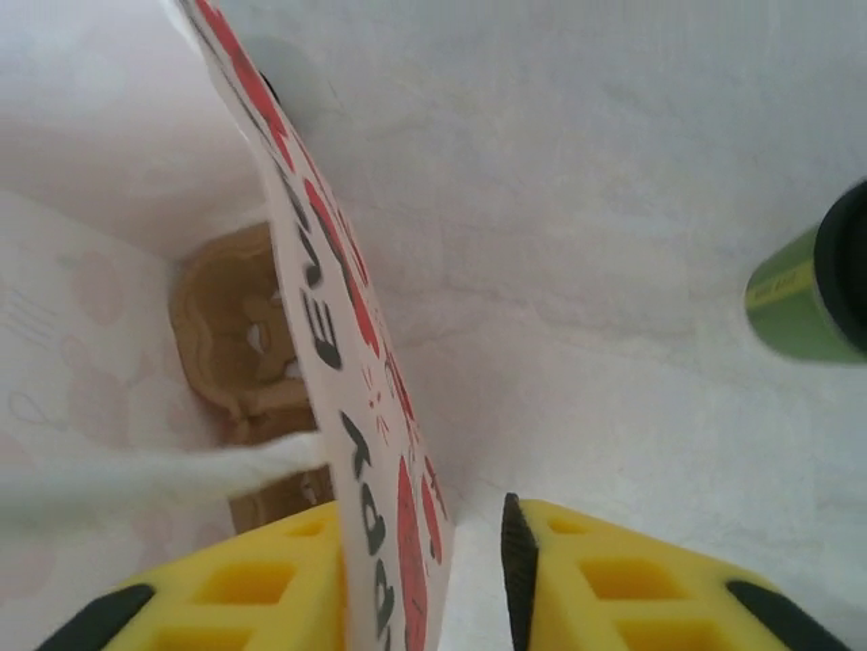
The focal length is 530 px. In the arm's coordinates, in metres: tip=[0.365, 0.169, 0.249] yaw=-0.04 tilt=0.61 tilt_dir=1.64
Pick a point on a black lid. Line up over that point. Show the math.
Black lid: pixel (841, 238)
Where the gripper would land: (464, 440)
Error right in the picture ≈ 0.156 m
Error up in the picture ≈ 0.086 m
Picture right, in the arm's axes = (cos(yaw), sin(yaw)) = (cos(-0.04), sin(-0.04)) = (0.999, -0.040)
Picture up, in the arm's axes = (-sin(yaw), cos(yaw)) = (0.040, 0.999)
Move = error right · picture right + error up · picture up = 0.156 · (0.999, -0.040) + 0.086 · (0.040, 0.999) = (0.159, 0.080) m
Target = tip + move = (0.365, 0.169) + (0.159, 0.080) = (0.524, 0.249) m
Distance to move = √(0.159² + 0.080²) = 0.178 m
Lined up before the move (within 0.02 m)? 0.178 ≥ 0.02, so no
